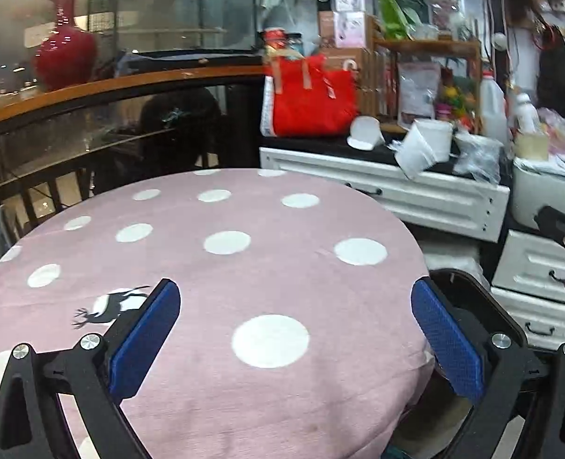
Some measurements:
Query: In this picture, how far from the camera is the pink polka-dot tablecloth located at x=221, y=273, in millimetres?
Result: roughly 357 mm
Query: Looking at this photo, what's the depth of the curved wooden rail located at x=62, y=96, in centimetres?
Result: roughly 43.9 cm
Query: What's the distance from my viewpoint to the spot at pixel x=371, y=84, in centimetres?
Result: roughly 95.6 cm
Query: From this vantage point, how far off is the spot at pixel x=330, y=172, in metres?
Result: roughly 0.832 m
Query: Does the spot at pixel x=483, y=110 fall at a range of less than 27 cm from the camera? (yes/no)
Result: no
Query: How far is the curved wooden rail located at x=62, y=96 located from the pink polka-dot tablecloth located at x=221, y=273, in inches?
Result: roughly 20.9 in
